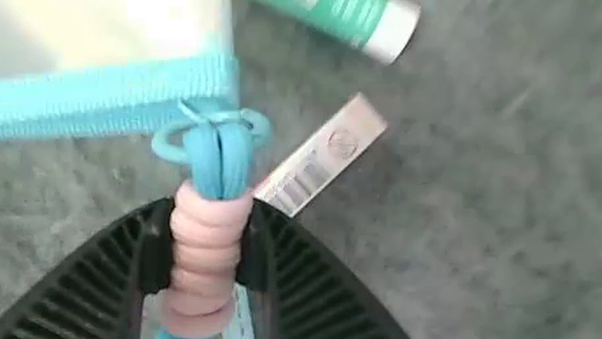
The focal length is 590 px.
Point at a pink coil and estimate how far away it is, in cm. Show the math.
Pixel: (207, 227)
Edge pixels: (174, 256), (235, 267)
Span in pixels = √((235 − 174)² + (267 − 256)²) = 62 px
Real span ≈ 1.3 cm
Depth = focal length × real span ÷ span in pixels = 590 × 1.3 ÷ 62 = 12.4 cm
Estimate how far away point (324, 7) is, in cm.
21.2
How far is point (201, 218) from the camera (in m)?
0.12
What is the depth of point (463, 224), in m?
0.22
